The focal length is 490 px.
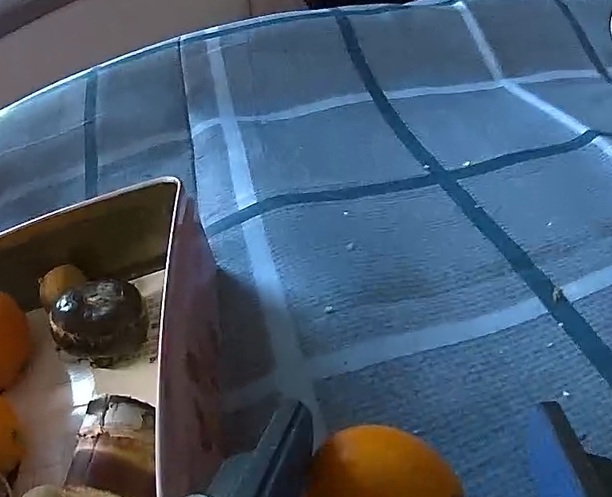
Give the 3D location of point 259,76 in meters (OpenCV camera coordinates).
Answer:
(-0.038, -0.126, 0.349)

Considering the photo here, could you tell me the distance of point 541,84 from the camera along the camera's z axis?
0.336 m

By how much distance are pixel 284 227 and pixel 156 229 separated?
0.062 m

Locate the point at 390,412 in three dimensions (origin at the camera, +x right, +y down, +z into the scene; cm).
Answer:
(2.6, 5.3, 15.0)

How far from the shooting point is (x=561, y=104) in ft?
1.005

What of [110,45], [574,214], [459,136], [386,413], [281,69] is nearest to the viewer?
[386,413]

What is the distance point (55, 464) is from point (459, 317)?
0.166m

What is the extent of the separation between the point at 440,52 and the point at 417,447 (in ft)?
1.090

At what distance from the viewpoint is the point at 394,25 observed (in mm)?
368

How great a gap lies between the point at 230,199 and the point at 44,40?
51.47 inches

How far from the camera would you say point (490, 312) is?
175 mm

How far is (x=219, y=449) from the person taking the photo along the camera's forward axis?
14.5 cm

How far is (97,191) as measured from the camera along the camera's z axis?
30.9cm

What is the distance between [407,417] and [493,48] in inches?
12.88

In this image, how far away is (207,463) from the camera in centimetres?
12.8

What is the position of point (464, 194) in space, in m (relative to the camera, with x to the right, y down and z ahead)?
(0.080, -0.029, 0.241)

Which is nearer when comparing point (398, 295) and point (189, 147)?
point (398, 295)

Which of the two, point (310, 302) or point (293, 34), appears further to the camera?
point (293, 34)

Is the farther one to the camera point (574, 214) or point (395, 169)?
point (395, 169)

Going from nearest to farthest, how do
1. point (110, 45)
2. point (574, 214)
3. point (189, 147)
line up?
point (574, 214)
point (189, 147)
point (110, 45)

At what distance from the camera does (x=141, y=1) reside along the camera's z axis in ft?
5.077

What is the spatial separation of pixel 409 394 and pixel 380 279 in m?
0.058

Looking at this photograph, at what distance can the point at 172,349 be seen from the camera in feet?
0.447
